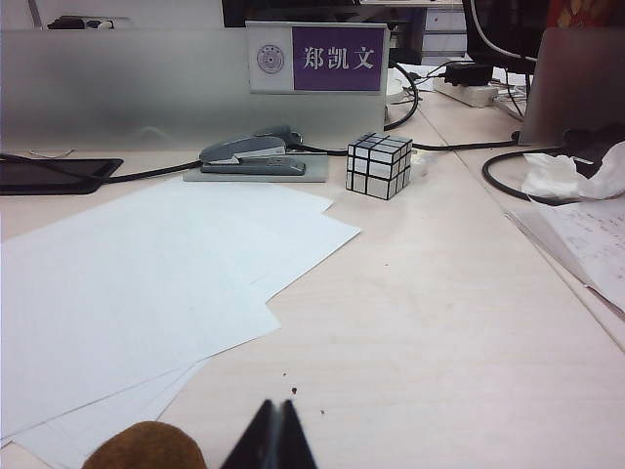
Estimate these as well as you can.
depth of pixel (254, 162)
roughly 57.7 cm
What distance is there between pixel (32, 115) and the stapler at (252, 157)?
roughly 34.0 cm
Pixel (123, 306) further away than the kiwi at (145, 447)? Yes or no?
yes
The stapler at (252, 157) or pixel (515, 345), which one's closer?
pixel (515, 345)
